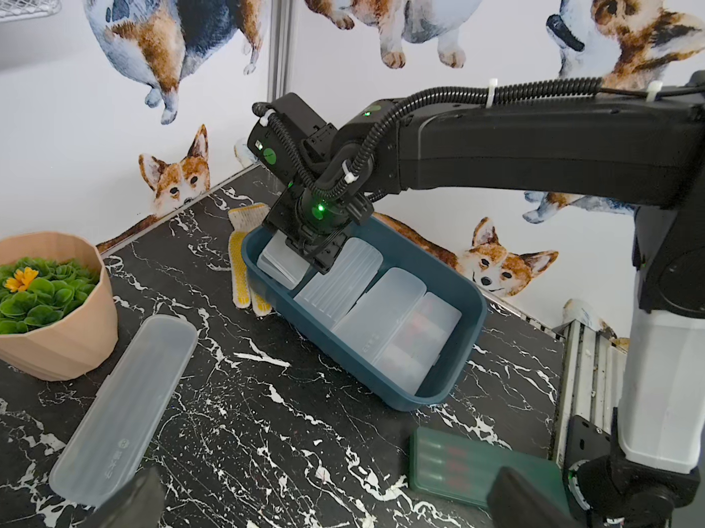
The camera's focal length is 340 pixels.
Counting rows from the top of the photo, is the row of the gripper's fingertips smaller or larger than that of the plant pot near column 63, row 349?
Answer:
larger
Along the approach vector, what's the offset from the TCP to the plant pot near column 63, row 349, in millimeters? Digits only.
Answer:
233
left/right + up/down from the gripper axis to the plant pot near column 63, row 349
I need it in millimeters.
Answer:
left: 282, down: 121
